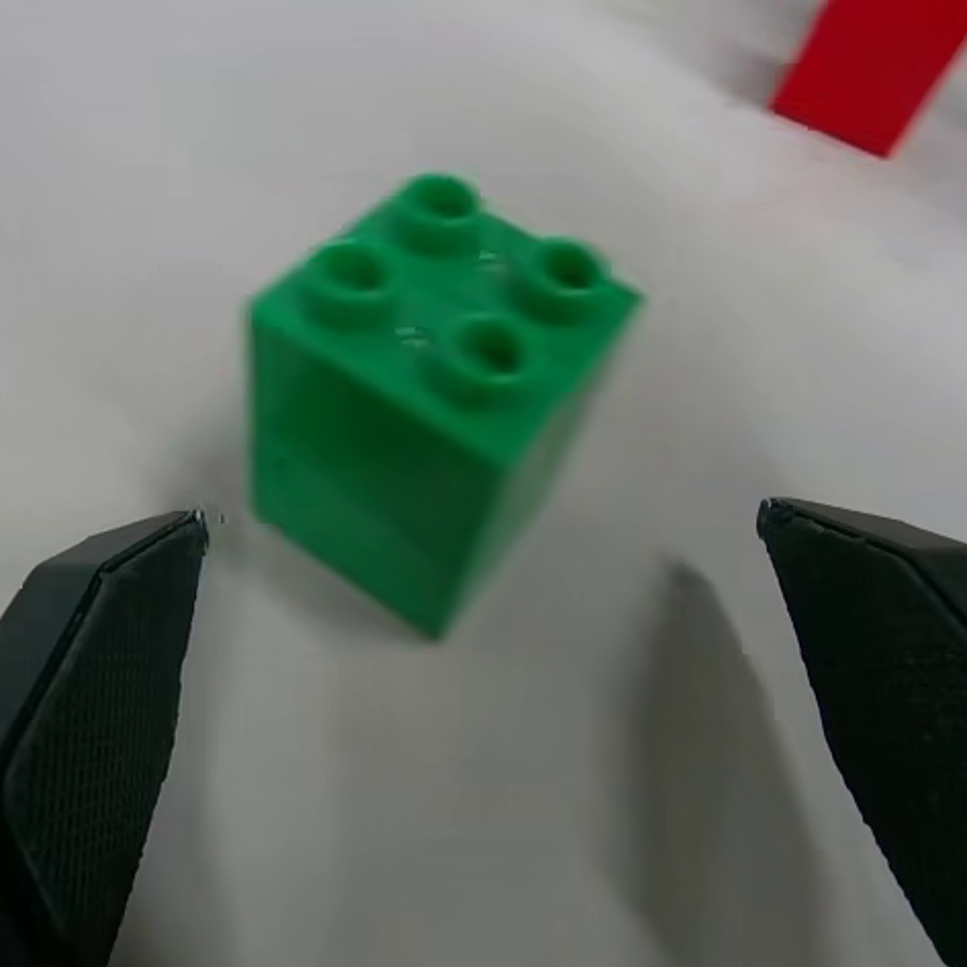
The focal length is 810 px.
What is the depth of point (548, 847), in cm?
8.7
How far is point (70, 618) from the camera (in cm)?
6.8
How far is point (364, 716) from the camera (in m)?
0.09
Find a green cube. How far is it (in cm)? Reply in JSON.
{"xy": [430, 352], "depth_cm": 8.1}
